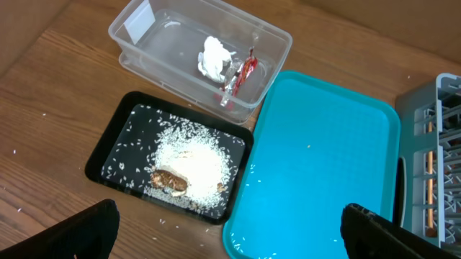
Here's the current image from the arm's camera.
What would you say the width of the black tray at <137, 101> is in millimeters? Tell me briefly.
Roughly 193 mm.
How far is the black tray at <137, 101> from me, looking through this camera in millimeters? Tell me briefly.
It's about 482 mm away.
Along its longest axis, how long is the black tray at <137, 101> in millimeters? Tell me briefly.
Best guess, 280 mm.
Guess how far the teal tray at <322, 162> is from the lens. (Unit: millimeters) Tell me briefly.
Close to 481 mm.
